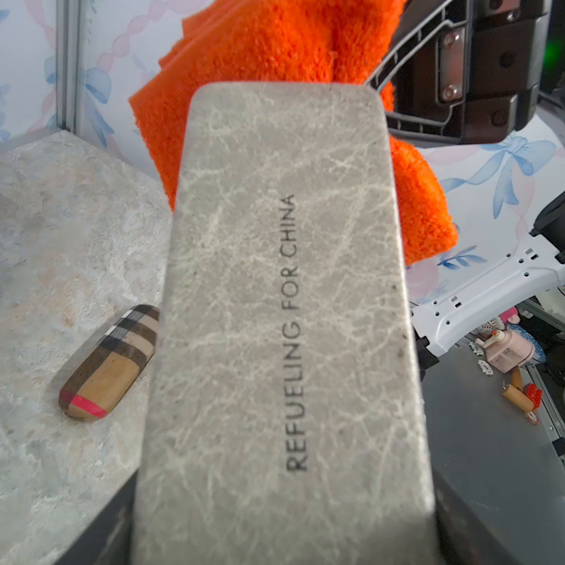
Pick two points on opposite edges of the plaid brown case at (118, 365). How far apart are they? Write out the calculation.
Actual size: about 5.9 cm
Opposite edges: (96, 348), (135, 379)
Size in the image = sqrt((135 - 96)^2 + (379 - 348)^2) = 50 px
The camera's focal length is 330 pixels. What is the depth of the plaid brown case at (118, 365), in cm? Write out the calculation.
Distance from the camera = focal length * actual size / size in the image = 330 * 5.9 / 50 = 38.9 cm
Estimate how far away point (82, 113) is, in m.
0.74
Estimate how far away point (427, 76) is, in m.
0.15
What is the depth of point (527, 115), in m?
0.16
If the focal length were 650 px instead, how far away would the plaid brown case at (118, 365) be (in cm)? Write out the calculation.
Distance from the camera = focal length * actual size / size in the image = 650 * 5.9 / 50 = 76.7 cm
